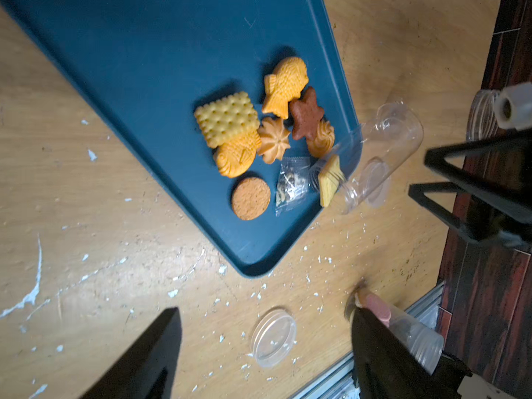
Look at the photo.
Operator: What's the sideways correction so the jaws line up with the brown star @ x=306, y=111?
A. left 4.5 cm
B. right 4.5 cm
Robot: B. right 4.5 cm
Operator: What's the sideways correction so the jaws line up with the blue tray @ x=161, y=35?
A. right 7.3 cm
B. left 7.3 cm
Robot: B. left 7.3 cm
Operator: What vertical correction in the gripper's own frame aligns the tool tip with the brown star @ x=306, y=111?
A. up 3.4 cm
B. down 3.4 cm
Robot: A. up 3.4 cm
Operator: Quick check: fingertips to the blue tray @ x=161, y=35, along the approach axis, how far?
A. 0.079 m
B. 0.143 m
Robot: B. 0.143 m
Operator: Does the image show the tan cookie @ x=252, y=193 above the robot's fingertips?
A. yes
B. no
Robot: A. yes
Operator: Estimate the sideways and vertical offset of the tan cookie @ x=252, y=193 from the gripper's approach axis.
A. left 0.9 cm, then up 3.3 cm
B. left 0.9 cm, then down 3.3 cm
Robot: B. left 0.9 cm, then down 3.3 cm
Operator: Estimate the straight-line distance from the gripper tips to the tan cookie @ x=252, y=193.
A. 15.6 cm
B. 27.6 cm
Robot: A. 15.6 cm
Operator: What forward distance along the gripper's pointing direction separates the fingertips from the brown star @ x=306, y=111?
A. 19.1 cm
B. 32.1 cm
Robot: A. 19.1 cm
